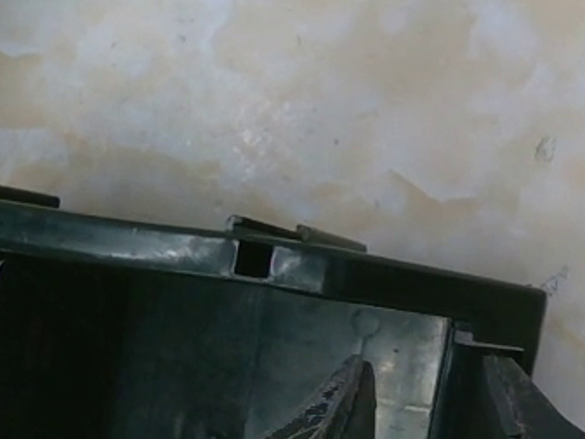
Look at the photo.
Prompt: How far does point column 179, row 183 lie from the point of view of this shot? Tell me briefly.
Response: Point column 179, row 183 sits about 243 millimetres away.

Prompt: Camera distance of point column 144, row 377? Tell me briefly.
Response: The depth is 239 millimetres.

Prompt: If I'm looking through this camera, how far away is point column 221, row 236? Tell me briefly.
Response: Approximately 151 millimetres.

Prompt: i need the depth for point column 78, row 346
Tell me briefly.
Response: 221 millimetres.

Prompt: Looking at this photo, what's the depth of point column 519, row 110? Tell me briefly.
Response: About 210 millimetres from the camera.

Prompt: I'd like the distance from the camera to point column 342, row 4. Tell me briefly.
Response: I'd estimate 231 millimetres.

